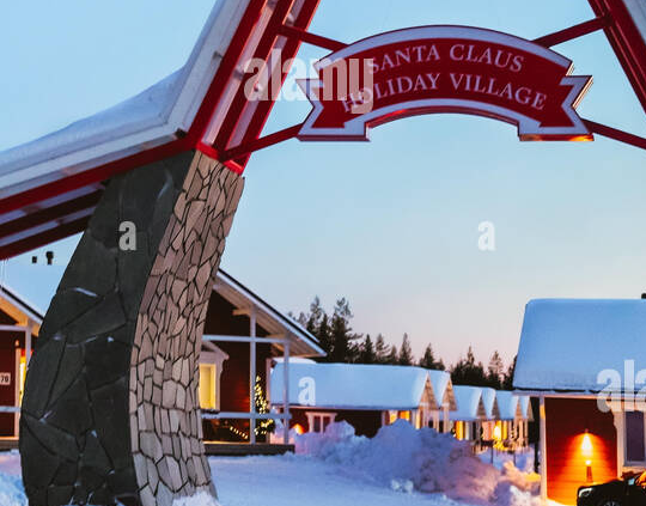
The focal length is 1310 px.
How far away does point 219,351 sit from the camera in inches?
1625

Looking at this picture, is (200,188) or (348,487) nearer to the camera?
(200,188)

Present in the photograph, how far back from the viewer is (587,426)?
3410cm

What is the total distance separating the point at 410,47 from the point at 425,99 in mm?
633

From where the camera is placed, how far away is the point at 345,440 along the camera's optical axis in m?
40.6

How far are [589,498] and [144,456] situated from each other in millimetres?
17707

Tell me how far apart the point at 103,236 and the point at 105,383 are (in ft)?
5.71

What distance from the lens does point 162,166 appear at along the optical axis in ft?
50.6

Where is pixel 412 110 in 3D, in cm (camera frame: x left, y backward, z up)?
(-102, -1483, 162)

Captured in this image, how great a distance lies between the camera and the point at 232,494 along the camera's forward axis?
27.3 meters

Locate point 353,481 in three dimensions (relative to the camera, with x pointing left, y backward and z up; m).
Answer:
(-0.77, -33.87, -5.77)

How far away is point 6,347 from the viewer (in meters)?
40.1

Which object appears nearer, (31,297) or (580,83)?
(580,83)

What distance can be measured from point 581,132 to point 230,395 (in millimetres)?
28996

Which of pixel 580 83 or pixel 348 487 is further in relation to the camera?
pixel 348 487

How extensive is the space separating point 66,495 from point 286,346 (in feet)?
88.6

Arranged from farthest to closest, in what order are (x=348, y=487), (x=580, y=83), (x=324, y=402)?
(x=324, y=402)
(x=348, y=487)
(x=580, y=83)

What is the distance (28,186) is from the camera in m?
15.5

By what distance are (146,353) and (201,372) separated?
26667mm

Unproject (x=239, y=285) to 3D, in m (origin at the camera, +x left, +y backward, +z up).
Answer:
(2.59, -40.81, -0.98)

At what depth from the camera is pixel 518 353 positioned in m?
34.9

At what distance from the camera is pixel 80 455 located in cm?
1526

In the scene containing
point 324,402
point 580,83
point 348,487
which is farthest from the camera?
point 324,402
